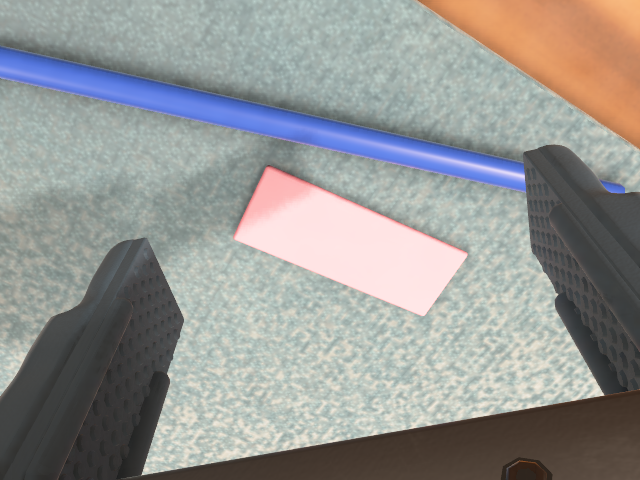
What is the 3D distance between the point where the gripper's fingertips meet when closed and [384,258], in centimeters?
12.0

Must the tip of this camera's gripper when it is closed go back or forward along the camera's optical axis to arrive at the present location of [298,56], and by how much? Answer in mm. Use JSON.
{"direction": "forward", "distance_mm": 75}

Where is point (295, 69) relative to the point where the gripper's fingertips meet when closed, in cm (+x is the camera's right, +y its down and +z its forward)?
(-1.5, -6.7, 7.8)

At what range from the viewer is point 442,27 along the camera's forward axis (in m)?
0.223

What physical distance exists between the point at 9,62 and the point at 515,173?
0.654 ft

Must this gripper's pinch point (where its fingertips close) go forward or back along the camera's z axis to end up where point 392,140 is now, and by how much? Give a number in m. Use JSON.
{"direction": "forward", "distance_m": 0.083}

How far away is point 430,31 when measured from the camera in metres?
0.224

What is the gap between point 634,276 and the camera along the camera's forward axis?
0.093 m

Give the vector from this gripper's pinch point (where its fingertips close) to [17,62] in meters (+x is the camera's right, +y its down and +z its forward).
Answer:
(-0.117, -0.066, 0.067)

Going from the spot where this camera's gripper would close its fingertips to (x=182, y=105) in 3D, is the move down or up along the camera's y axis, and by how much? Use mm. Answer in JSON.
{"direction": "up", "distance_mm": 52}

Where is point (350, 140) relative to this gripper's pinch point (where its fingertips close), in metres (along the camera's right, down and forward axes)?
(0.007, -0.040, 0.081)

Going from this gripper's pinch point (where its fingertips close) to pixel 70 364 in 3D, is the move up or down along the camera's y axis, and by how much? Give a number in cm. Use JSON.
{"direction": "down", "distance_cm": 2.3}

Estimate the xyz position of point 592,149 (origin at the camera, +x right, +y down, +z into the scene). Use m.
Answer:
(0.113, -0.038, 0.247)

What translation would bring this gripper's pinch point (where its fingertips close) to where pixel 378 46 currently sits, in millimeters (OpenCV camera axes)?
(17, -74, 73)

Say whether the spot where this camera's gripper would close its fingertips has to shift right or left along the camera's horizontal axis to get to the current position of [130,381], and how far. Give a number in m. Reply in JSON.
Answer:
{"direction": "left", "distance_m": 0.045}

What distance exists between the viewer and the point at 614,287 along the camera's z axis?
0.093m

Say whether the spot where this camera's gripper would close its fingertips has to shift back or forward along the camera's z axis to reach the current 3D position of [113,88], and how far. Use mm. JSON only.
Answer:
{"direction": "forward", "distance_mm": 71}

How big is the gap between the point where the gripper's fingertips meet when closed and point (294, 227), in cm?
11.1
